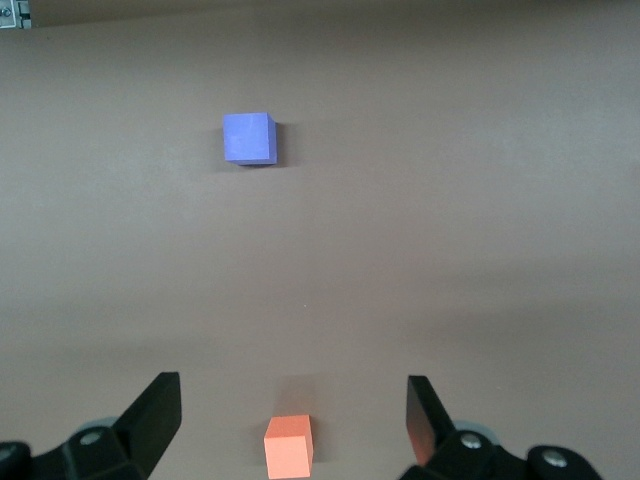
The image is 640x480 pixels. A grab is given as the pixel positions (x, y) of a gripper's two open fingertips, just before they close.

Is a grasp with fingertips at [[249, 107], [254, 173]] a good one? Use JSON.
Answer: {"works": true}

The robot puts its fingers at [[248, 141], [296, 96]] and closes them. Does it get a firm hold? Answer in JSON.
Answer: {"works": false, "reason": "finger_hits_object"}

